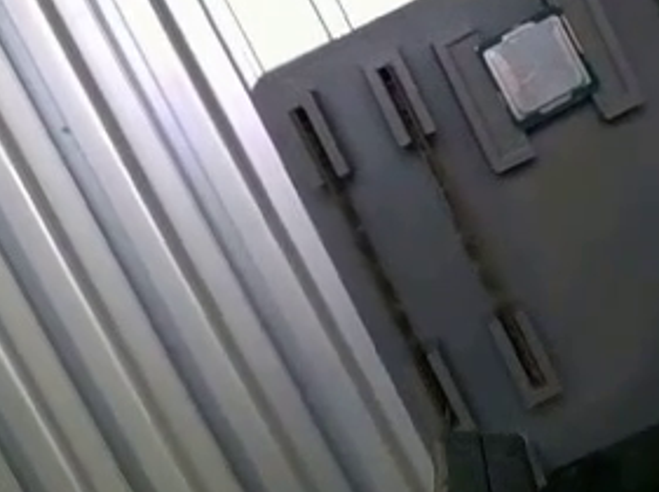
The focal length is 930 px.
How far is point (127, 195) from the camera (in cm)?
37.0
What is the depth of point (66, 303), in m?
0.372
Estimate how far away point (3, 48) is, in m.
0.368
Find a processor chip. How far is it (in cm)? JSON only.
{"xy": [535, 62], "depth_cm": 35.3}
